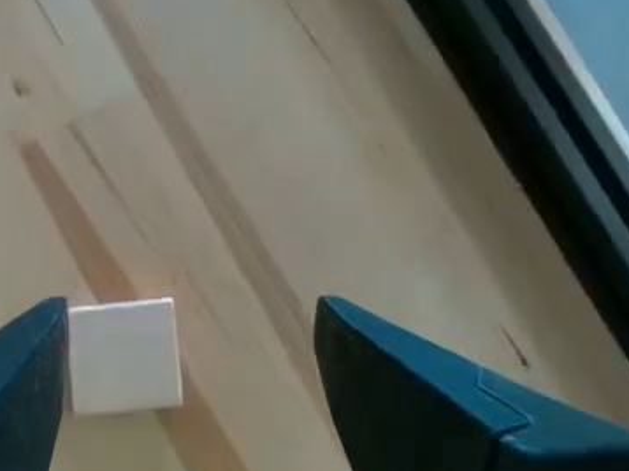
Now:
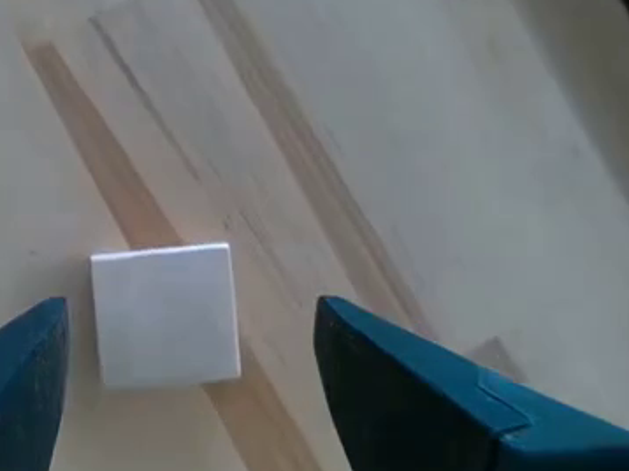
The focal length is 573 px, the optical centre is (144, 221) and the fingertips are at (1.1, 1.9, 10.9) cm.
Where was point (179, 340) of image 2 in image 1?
[134, 374]
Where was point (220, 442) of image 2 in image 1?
[169, 459]
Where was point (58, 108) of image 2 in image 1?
[42, 192]
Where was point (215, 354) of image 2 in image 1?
[163, 385]
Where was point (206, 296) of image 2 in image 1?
[156, 339]
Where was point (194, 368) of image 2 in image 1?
[148, 396]
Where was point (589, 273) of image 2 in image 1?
[459, 318]
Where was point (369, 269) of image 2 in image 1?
[287, 317]
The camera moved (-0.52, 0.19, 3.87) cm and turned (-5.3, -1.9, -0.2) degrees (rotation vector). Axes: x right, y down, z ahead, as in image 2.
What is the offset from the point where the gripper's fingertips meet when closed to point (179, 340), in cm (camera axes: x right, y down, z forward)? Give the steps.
Match in image 1: (134, 374)
Lens distortion: small
Corrected for the turn = (134, 374) rotated by (5.3, 1.9, 0.2) degrees = (153, 318)
Parallax in x = 153 − 179 = -26 px
Pixels from centre = 153 − 144 = 9 px
Depth = (focal length × move right − pixels from centre × move ahead) ÷ parallax = (573 × (-0.52) − 9 × 3.87) ÷ (-26) = (-297.96 − 34.83) ÷ (-26) = -332.79 ÷ (-26) = 12.8 cm
Right of the camera = (x − centre x) × depth ÷ focal length = (179 − 144) × 12.8 ÷ 573 = 0.8 cm
Down from the camera = (y − centre y) × depth ÷ focal length = (340 − 221) × 12.8 ÷ 573 = 2.7 cm
Offset = (right, down, depth) − fingertips = (0.8, 2.7, 12.8) − (1.1, 1.9, 10.9) = (-0.3, 0.8, 1.9) cm
Would the fingertips close on that exact spot? maybe
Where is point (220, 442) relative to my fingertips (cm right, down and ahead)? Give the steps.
Match in image 1: (169, 459)
Lens distortion: small
Corrected for the turn = (169, 459) rotated by (5.3, 1.9, 0.2) degrees = (186, 399)
Parallax in y = 399 − 442 = -43 px
Pixels from centre = 399 − 221 = 178 px
Depth = (focal length × move down − pixels from centre × move ahead) ÷ parallax = (573 × 0.19 − 178 × 3.87) ÷ (-43) = (108.87 − 688.86) ÷ (-43) = -579.99 ÷ (-43) = 13.5 cm
Right of the camera = (x − centre x) × depth ÷ focal length = (220 − 144) × 13.5 ÷ 573 = 1.8 cm
Down from the camera = (y − centre y) × depth ÷ focal length = (442 − 221) × 13.5 ÷ 573 = 5.2 cm
Offset = (right, down, depth) − fingertips = (1.8, 5.2, 13.5) − (1.1, 1.9, 10.9) = (0.7, 3.3, 2.6) cm
Would the fingertips close on that exact spot? no
